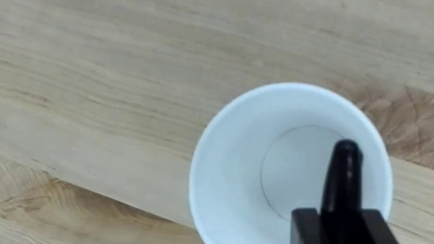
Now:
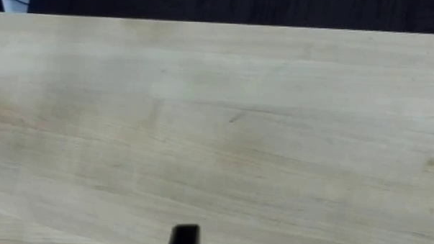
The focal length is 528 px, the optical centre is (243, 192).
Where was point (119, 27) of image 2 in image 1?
out of view
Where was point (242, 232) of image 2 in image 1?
[135, 19]
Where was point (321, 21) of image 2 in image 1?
out of view
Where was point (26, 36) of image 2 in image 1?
out of view
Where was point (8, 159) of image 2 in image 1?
out of view
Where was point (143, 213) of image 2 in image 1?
out of view
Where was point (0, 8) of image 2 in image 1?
out of view
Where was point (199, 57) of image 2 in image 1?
out of view
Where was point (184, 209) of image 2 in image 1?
out of view
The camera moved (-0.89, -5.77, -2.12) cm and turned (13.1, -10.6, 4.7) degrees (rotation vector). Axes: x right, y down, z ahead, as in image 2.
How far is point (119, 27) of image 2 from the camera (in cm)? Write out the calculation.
In image 1: out of view, so can't triangulate
Depth ≈ 46.2 cm
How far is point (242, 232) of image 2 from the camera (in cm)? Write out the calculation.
In image 1: (135, 19)
Lens distortion: small
Corrected for the turn = (135, 19) rotated by (-13.1, 10.6, -4.7) degrees = (229, 153)
Disparity in y = 153 - 232 = -79 px
Pixels from centre = 153 - 192 = -39 px
Depth = (focal length × move down - pixels from centre × move ahead) / disparity = (528 × (-5.77) - (-39) × (-2.12)) / (-79) = (-3046.56 - 82.68) / (-79) = -3129.24 / (-79) = 39.6 cm
